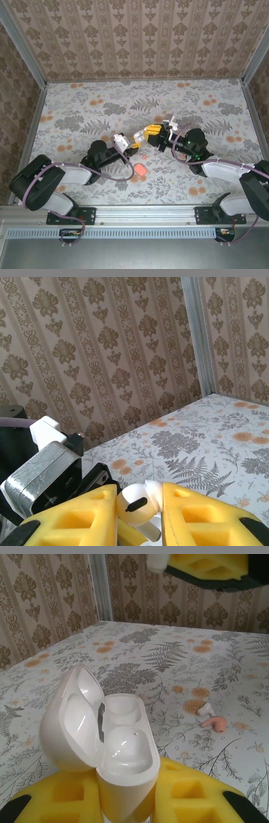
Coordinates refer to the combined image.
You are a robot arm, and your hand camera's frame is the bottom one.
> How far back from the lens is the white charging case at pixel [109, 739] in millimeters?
79 millimetres
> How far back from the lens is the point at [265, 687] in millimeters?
372 millimetres
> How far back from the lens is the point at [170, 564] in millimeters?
93 millimetres
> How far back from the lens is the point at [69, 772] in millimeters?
71 millimetres
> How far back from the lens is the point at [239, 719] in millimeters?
313 millimetres
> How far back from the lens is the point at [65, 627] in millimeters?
697 millimetres
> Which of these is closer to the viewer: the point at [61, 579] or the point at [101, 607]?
The point at [61, 579]
